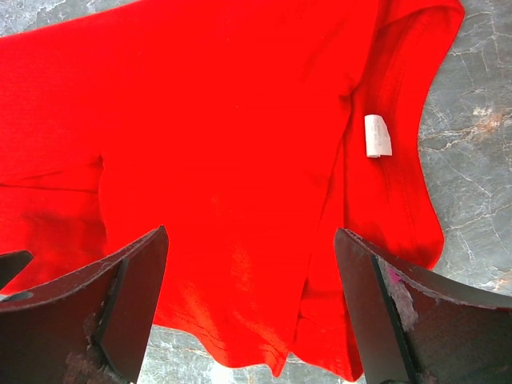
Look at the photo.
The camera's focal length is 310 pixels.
A person stands in front of the camera, facing it. Which of their hands, left or right, is nearer to the white tag near (376,130)?
A. left
B. right
A
Does the white tag near (376,130) lie within pixel columns 0 to width / 2?
A. yes
B. no
B
